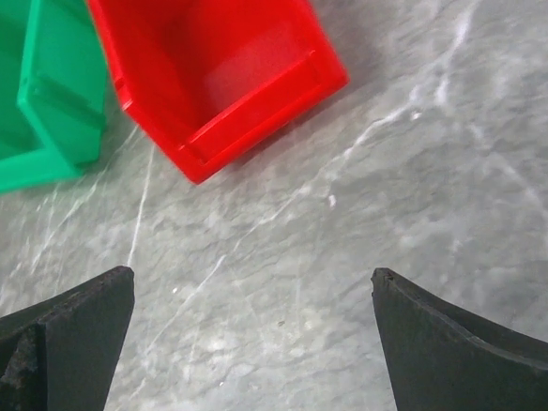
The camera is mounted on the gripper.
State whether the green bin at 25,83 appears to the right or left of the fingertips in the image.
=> left
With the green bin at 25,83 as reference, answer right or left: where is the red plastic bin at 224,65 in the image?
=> right
